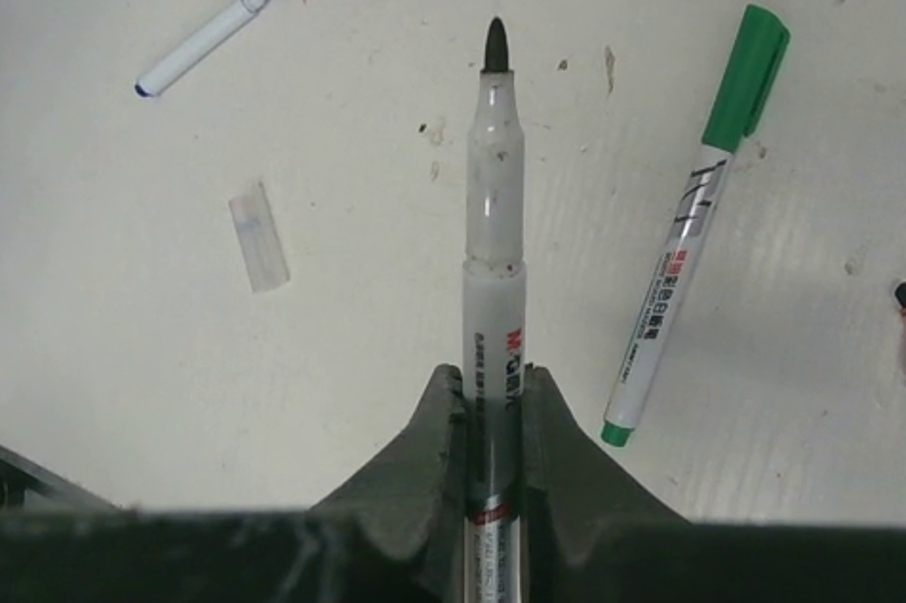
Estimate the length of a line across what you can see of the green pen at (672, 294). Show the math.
Physical span ≈ 13.9 cm
Endpoints: (619, 446), (770, 14)
Span in the image = √((770 − 619)² + (446 − 14)²) = 458 px
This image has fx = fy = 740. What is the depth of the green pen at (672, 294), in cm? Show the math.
Distance = focal length × physical span ÷ span in the image = 740 × 13.9 ÷ 458 = 22.5 cm
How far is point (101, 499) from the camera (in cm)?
36.4
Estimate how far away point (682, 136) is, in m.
0.234
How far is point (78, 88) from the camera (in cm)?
35.4
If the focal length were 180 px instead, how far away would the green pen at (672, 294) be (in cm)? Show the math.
Distance = focal length × physical span ÷ span in the image = 180 × 13.9 ÷ 458 = 5.5 cm
